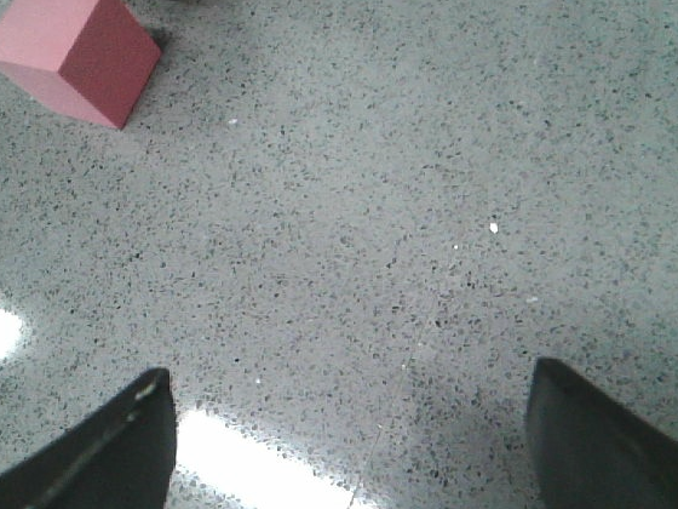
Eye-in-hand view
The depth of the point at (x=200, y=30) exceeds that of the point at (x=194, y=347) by 7 cm.
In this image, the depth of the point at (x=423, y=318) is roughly 29 cm.
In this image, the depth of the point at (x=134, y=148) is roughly 37 cm.
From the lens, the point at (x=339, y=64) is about 35 cm away.
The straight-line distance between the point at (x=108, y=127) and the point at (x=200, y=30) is 9 cm.
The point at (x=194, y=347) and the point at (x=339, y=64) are 18 cm apart.
